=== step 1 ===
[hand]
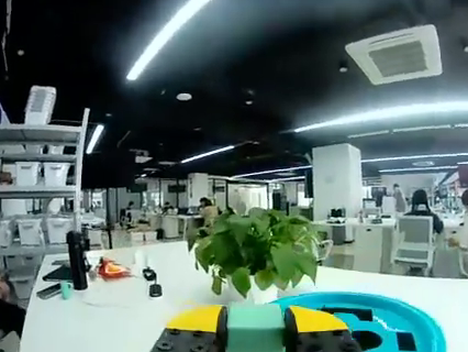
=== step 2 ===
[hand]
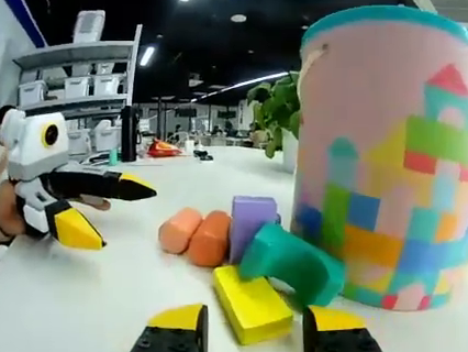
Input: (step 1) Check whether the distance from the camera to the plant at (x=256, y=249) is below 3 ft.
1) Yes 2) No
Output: 1) Yes
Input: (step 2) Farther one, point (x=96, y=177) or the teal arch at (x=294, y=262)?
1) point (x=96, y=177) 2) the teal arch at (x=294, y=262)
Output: 1) point (x=96, y=177)
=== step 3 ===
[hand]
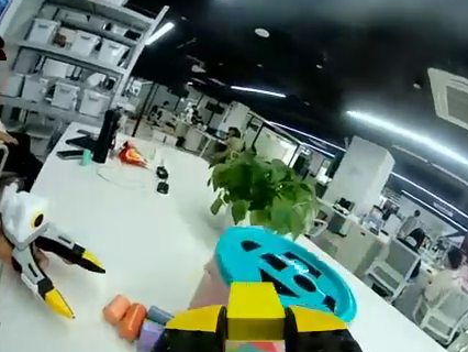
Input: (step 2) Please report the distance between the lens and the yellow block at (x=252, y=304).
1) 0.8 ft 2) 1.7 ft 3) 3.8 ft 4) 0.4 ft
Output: 4) 0.4 ft
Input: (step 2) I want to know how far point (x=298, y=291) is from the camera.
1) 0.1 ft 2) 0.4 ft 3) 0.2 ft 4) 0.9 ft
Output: 2) 0.4 ft
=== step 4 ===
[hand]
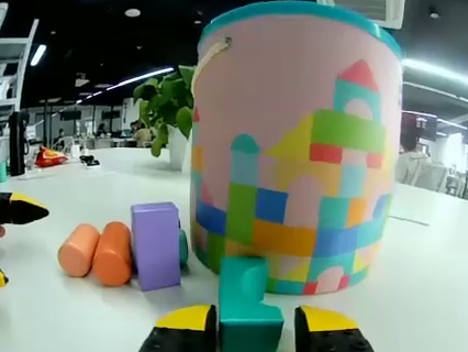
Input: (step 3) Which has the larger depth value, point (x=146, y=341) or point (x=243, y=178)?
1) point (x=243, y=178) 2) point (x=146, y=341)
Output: 1) point (x=243, y=178)
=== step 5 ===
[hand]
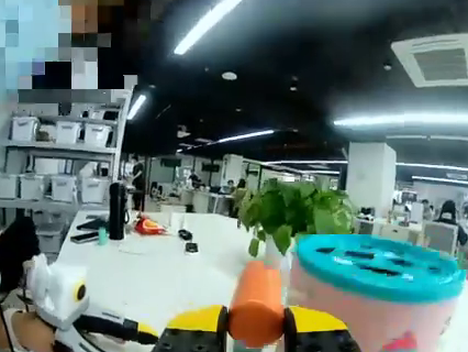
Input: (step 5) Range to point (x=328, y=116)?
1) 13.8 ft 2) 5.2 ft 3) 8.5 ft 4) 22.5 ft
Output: 1) 13.8 ft
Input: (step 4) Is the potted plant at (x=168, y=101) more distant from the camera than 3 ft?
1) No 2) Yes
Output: 1) No
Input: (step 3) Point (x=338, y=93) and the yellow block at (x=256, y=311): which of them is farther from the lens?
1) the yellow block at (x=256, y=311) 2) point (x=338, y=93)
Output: 2) point (x=338, y=93)
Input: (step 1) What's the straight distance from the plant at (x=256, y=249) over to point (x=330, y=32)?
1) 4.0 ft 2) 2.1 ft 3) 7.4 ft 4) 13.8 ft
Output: 3) 7.4 ft
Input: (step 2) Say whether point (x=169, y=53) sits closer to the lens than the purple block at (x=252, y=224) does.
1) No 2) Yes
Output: 1) No
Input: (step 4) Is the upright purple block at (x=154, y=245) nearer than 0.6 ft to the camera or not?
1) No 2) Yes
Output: 2) Yes
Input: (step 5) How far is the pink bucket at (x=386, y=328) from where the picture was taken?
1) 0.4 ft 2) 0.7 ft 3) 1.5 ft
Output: 1) 0.4 ft
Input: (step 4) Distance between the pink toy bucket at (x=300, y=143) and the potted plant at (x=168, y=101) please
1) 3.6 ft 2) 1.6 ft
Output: 2) 1.6 ft
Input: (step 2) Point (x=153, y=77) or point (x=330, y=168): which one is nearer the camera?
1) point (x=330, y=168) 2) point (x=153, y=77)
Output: 1) point (x=330, y=168)
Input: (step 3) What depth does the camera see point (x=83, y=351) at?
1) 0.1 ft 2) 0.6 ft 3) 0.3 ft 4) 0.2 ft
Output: 2) 0.6 ft
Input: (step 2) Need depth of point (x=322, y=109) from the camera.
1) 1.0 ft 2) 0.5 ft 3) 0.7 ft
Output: 2) 0.5 ft
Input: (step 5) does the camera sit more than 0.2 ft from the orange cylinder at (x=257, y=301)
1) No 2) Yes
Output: 2) Yes
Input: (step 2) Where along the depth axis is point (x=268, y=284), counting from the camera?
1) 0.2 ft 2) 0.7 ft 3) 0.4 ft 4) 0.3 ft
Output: 3) 0.4 ft
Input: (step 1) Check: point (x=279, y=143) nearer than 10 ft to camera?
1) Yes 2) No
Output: 2) No
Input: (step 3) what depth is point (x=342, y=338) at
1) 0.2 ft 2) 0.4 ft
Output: 1) 0.2 ft
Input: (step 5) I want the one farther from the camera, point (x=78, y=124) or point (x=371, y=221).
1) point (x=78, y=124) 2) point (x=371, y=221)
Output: 2) point (x=371, y=221)
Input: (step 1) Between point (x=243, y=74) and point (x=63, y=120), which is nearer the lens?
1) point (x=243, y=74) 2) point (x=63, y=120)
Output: 1) point (x=243, y=74)
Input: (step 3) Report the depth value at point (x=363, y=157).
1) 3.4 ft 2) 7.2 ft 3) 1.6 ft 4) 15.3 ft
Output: 4) 15.3 ft
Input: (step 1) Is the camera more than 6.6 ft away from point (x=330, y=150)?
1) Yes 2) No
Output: 1) Yes
